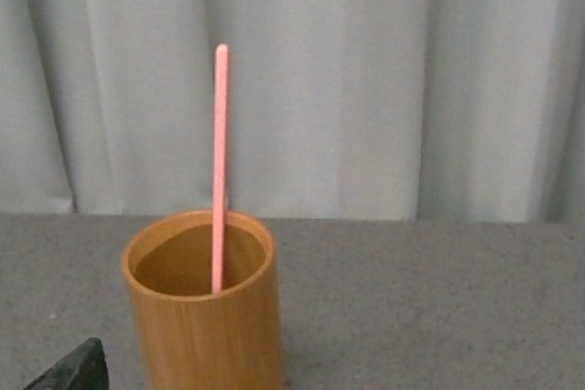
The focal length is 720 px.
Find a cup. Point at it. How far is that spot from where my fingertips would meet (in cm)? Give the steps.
Where the fingertips would meet: pixel (385, 358), depth ≈ 10.0 cm
Cup: pixel (213, 358), depth ≈ 37.2 cm
Forward = object depth − fingertip depth = 37.2 − 10.0 = 27.2 cm
Right of the fingertips ≈ -6.7 cm
Down from the fingertips ≈ 6.1 cm
Straight-line distance = √(forward² + right² + down²) = √(27.2² + (-6.7)² + 6.1²) = 28.7 cm
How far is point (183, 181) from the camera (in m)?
0.638
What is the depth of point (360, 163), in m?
0.627
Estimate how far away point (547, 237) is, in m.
0.632
